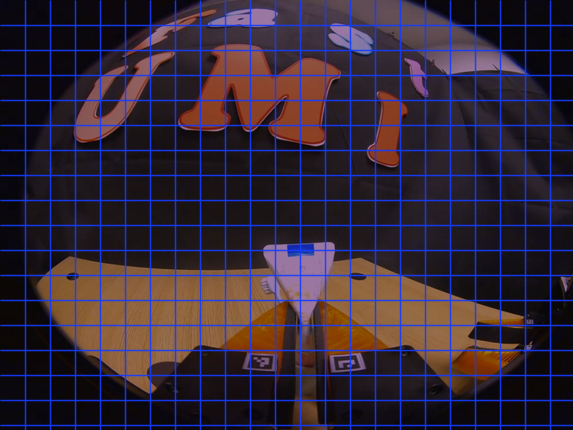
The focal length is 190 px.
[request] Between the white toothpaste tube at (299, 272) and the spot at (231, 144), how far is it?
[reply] About 405 mm
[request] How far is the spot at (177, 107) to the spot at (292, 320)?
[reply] About 506 mm
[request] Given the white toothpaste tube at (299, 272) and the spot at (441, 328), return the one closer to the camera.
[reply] The white toothpaste tube at (299, 272)
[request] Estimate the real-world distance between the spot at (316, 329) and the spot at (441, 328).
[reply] About 421 mm
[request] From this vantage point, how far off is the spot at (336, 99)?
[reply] About 459 mm
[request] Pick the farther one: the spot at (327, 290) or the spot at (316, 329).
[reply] The spot at (327, 290)
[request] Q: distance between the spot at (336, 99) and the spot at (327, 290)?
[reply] About 609 mm
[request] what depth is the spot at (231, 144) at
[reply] About 419 mm
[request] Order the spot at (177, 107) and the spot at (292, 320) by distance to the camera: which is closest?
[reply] The spot at (292, 320)
